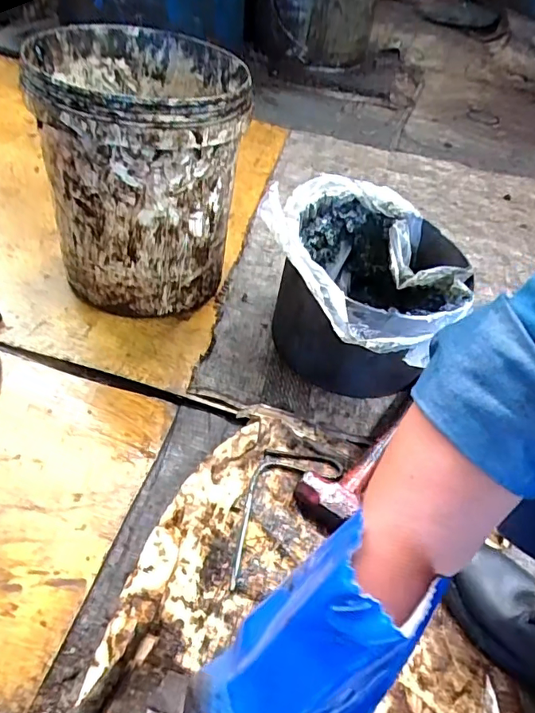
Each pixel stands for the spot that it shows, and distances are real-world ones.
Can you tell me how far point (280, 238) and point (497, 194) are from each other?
70.4 centimetres

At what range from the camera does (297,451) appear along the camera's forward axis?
678 millimetres

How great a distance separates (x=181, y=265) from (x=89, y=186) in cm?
16.4

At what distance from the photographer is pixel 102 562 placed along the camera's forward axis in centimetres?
56.7

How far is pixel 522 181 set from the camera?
1.17 meters

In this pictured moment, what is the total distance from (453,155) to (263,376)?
786 millimetres

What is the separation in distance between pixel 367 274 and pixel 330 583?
65.5 cm

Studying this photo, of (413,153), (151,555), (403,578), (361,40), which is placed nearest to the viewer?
(403,578)

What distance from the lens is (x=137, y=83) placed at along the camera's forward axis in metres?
0.86

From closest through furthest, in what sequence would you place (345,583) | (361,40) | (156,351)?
1. (345,583)
2. (156,351)
3. (361,40)

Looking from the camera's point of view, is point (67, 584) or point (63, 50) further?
point (63, 50)

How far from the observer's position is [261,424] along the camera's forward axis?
666 millimetres

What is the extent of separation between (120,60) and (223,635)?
853 mm

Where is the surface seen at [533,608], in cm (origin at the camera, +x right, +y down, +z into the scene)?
(27.2, 25.8, 52.2)

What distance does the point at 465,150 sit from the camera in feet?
3.89

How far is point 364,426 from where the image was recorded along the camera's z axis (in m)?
0.71

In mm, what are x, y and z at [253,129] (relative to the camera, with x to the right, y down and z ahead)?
(-34, -551, 1234)

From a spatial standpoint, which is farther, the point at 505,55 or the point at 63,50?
the point at 505,55

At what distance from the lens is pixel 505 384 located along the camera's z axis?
263 mm

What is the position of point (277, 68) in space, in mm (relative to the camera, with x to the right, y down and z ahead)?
(27, -792, 1396)

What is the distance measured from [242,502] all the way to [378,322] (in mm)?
281

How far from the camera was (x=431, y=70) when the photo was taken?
135.4 centimetres

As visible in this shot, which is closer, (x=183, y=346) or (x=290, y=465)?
(x=290, y=465)
